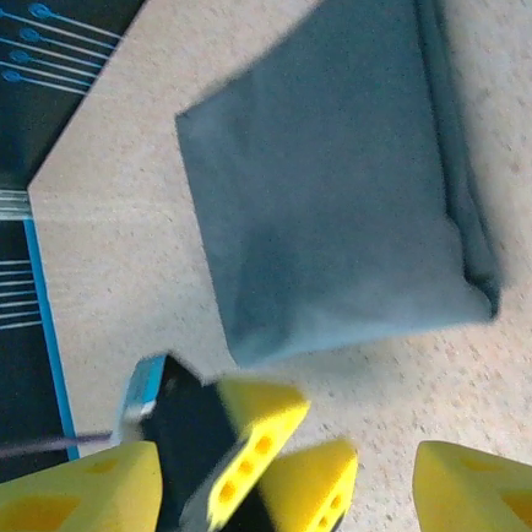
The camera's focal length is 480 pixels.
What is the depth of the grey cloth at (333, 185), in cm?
31.0
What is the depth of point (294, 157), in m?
0.32
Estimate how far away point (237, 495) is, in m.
0.19
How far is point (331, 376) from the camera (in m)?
0.35
